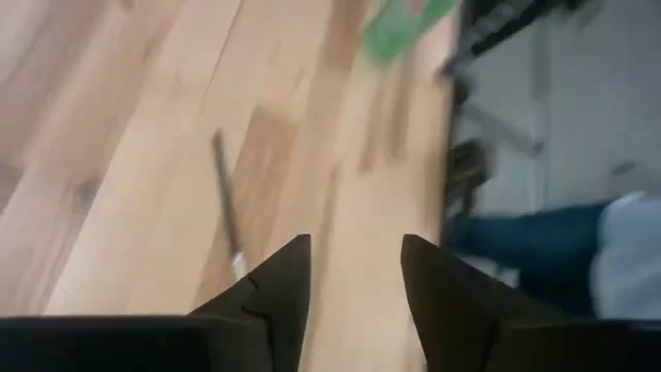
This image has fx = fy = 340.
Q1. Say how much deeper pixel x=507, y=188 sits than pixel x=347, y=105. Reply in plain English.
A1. About 143.5cm.

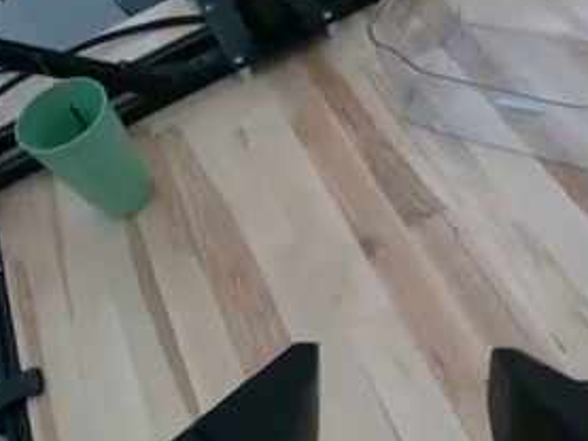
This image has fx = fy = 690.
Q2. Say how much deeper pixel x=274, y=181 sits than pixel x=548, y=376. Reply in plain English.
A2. About 58.5cm.

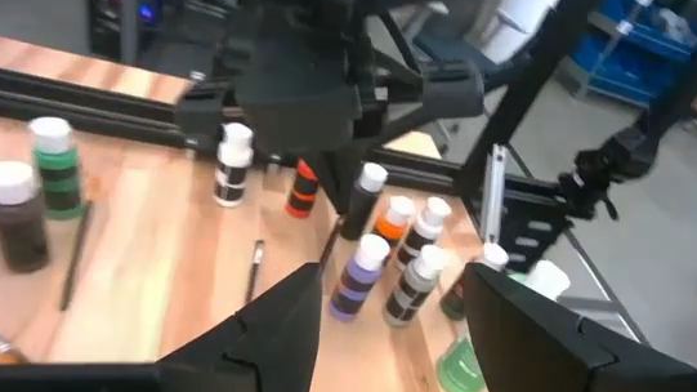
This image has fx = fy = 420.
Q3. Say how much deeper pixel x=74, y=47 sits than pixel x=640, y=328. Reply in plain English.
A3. About 32.3cm.

